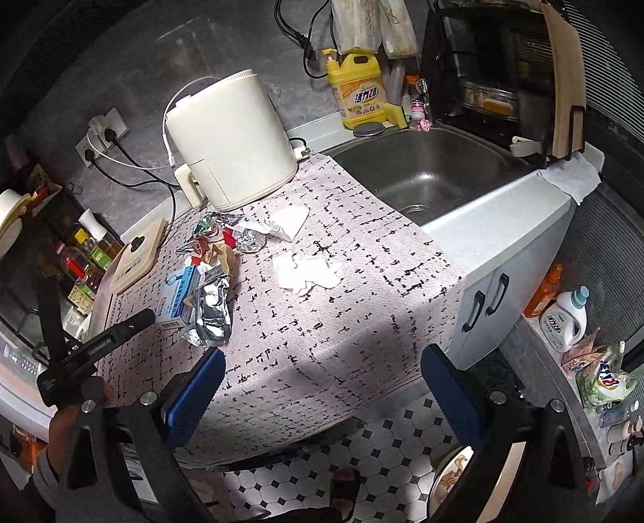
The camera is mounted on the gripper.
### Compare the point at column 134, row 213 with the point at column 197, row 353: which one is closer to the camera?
the point at column 197, row 353

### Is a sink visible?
yes

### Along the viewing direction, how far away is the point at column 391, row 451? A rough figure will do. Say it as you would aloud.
eight hundred thirty millimetres

